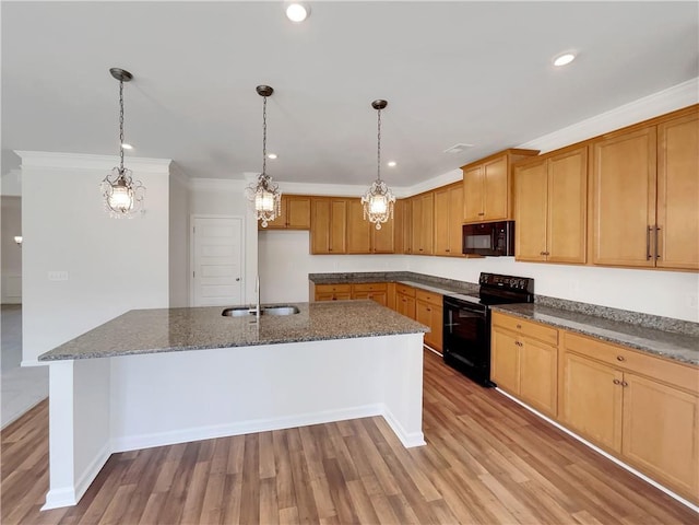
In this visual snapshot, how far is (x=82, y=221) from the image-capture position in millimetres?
4055

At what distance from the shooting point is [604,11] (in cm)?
155

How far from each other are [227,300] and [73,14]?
437 centimetres

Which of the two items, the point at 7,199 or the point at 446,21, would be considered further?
the point at 7,199

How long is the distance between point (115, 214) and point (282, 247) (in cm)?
355

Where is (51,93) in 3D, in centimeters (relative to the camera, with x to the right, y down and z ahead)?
(-224, -127, 241)

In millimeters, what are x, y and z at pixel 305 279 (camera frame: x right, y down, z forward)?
(-816, 312, 5922)

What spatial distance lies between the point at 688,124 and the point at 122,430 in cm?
439

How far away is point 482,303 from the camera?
11.5ft

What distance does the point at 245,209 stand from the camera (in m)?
5.43

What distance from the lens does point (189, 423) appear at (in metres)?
2.51

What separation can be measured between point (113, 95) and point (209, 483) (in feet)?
9.36

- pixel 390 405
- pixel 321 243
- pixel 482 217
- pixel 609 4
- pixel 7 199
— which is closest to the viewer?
pixel 609 4

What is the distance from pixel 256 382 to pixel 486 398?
89.3 inches

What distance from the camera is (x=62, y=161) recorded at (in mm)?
3969

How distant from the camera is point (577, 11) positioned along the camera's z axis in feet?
5.07

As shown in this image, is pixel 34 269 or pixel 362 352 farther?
pixel 34 269

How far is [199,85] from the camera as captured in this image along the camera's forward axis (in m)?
2.28

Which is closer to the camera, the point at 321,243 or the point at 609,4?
the point at 609,4

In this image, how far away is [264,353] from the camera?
260 cm

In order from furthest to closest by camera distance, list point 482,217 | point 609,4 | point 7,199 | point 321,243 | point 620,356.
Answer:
point 7,199 > point 321,243 > point 482,217 > point 620,356 > point 609,4

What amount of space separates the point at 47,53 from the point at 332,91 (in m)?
1.73

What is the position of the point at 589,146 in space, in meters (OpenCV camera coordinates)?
(1.97, -0.95, 2.63)
